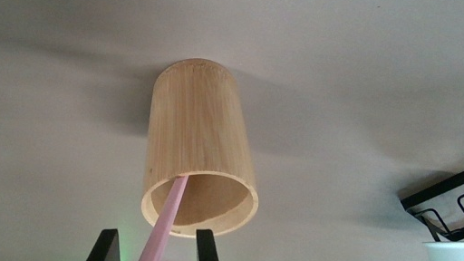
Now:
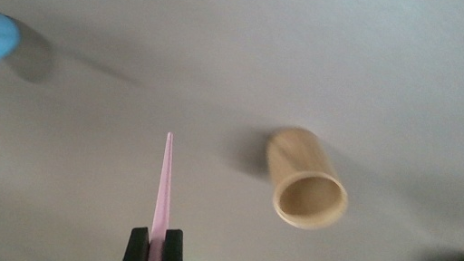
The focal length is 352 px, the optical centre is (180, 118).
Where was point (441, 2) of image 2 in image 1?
out of view
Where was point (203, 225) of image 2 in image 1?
[102, 206]
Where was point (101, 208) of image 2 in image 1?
out of view
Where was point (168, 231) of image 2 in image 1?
on the gripper
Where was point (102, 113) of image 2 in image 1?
out of view
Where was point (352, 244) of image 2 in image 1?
[297, 188]
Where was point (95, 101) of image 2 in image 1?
out of view
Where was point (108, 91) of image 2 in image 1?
out of view
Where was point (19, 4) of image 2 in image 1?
out of view
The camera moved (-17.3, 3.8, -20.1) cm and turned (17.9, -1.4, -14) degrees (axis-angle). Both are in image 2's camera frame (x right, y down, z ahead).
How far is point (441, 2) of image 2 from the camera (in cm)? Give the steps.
Same point in image 1: out of view, so can't triangulate
Depth: about 42.1 cm
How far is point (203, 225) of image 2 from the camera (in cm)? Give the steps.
Same point in image 1: (102, 206)
Lens distortion: small
Corrected for the turn = (102, 206) rotated by (-17.9, 1.4, 14) degrees = (66, 310)
Parallax in x = 66 - 203 = -137 px
Pixels from centre = 66 - 180 = -114 px
Depth = (focal length * move right - pixels from centre * move ahead) / parallax = (352 * (-17.3) - (-114) * (-20.1)) / (-137) = (-6089.6 - 2291.4) / (-137) = -8381 / (-137) = 61.2 cm
